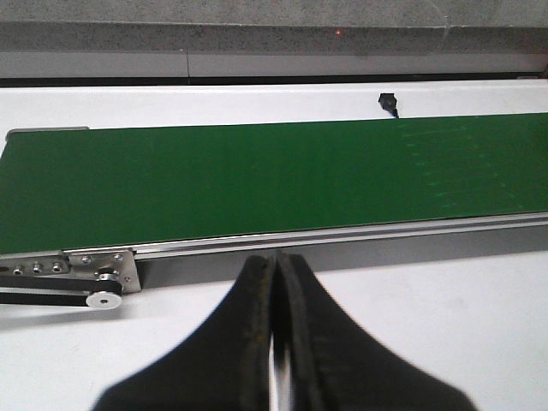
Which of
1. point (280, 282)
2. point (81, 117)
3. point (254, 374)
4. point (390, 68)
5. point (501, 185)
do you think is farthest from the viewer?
point (390, 68)

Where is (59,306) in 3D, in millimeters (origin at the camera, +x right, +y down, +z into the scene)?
(-192, 108, 378)

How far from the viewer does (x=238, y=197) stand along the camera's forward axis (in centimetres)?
38.9

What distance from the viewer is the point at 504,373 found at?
0.367 m

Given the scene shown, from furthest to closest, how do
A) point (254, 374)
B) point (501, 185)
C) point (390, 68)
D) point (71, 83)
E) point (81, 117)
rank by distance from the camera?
point (390, 68)
point (71, 83)
point (81, 117)
point (501, 185)
point (254, 374)

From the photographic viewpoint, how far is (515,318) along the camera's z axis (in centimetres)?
40.3

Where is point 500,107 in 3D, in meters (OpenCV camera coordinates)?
(0.341, -0.120, 0.640)

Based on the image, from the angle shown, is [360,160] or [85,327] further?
[360,160]

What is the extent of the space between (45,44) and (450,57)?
0.580m

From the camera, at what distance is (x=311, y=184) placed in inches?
16.03

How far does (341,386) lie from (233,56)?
59.0 cm

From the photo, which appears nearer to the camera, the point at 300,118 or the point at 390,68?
the point at 300,118

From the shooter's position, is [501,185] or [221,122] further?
[221,122]

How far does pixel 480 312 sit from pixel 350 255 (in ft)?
0.432

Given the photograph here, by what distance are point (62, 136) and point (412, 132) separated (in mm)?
370

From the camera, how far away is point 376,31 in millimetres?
589

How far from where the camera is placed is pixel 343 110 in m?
0.606

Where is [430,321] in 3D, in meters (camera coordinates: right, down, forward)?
(0.145, 0.126, 0.395)

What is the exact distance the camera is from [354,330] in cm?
7.9

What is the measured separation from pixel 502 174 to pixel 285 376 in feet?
1.359

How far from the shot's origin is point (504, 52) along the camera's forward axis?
65.0 centimetres

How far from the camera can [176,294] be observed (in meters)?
0.394

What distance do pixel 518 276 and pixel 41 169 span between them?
0.483m
